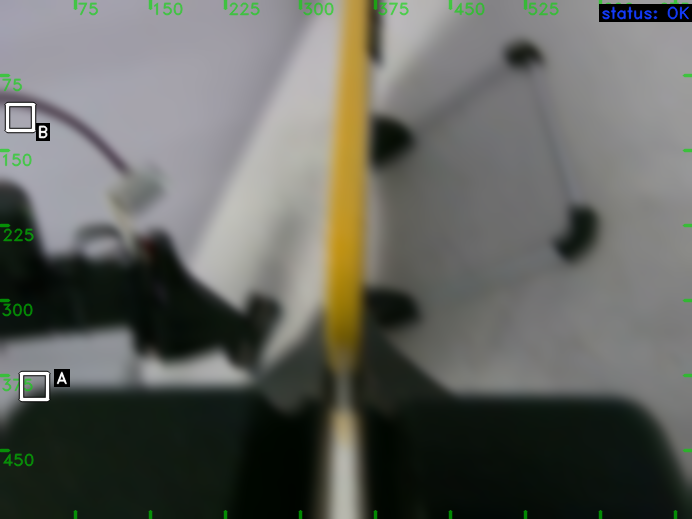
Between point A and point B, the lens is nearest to point B.
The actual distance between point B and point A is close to 44.4 centimetres.
